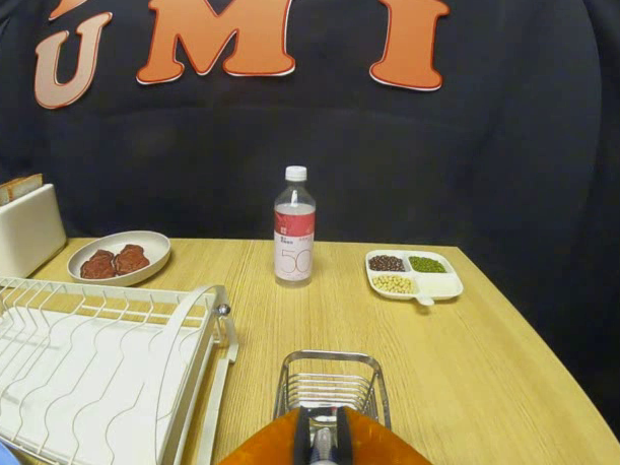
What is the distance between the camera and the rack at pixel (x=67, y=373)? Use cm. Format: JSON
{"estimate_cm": 27.1}
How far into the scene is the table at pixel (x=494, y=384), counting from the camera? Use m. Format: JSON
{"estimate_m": 0.290}
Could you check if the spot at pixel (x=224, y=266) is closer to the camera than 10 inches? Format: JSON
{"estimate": false}
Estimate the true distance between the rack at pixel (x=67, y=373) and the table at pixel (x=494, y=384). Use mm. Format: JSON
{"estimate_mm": 489}
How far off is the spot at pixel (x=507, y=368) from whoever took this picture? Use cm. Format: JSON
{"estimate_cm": 31.4}
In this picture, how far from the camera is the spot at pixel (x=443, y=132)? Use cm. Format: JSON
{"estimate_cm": 64.0}
